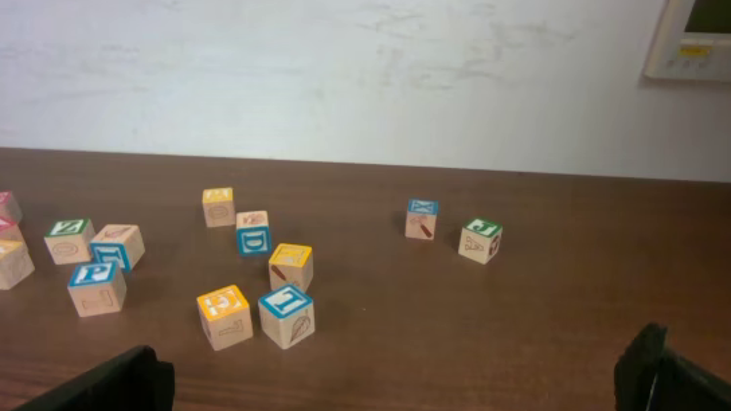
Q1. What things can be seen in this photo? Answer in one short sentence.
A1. Letter blocks sit on a dark brown table in front of a white wall, with a pale device at the top right and two black gripper tips at the bottom.

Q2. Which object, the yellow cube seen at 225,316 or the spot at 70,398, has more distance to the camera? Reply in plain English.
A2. The yellow cube seen at 225,316 is further away.

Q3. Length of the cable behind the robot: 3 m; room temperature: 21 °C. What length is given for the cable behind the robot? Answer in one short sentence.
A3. The cable behind the robot is given as 3 m long.

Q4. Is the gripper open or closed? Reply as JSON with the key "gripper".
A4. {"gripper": "open"}

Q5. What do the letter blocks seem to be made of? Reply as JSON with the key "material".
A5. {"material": "wood"}

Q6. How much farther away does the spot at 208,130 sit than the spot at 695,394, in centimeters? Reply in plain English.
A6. The gap is 56.8 centimeters.

